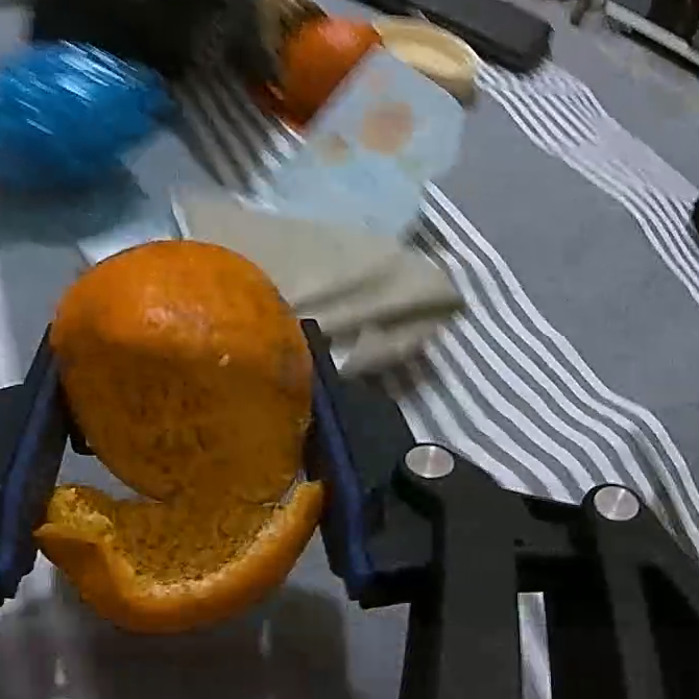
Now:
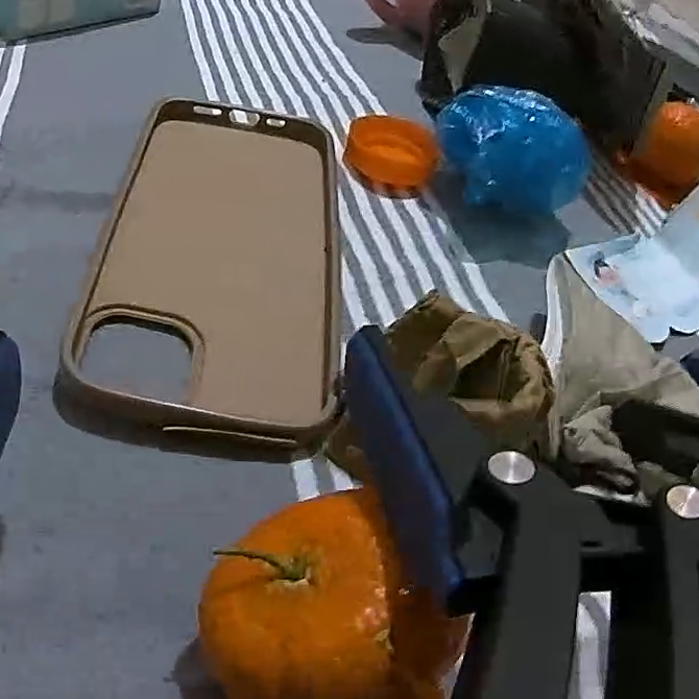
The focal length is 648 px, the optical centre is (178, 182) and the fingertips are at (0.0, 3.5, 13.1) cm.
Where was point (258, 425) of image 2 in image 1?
out of view
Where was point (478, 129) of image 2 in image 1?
out of view
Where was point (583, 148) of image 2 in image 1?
[163, 101]
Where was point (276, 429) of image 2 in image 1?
out of view
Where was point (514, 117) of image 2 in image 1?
[19, 87]
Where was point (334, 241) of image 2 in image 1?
out of view
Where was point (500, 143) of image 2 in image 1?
out of view
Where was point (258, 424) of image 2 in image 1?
out of view
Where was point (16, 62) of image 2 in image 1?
out of view
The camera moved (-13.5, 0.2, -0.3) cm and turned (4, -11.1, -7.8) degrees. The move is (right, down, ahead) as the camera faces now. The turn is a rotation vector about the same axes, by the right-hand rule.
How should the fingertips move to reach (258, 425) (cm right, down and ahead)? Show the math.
Match in image 1: out of view, so can't triangulate
Estimated depth ≈ 15.4 cm
Right of the camera ≈ 2.0 cm
Down from the camera ≈ 6.1 cm
Offset = (right, down, depth) - fingertips = (2.0, 6.1, 15.4) - (0.0, 3.5, 13.1) = (2.0, 2.6, 2.3) cm
If I closed now, would that point be between the fingertips? no
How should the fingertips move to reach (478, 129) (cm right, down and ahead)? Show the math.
Match in image 1: out of view, so can't triangulate
Estimated depth ≈ 22.3 cm
Right of the camera ≈ 11.2 cm
Down from the camera ≈ -2.0 cm
Offset = (right, down, depth) - fingertips = (11.2, -2.0, 22.3) - (0.0, 3.5, 13.1) = (11.2, -5.5, 9.2) cm
If I closed now, would that point be between the fingertips? no
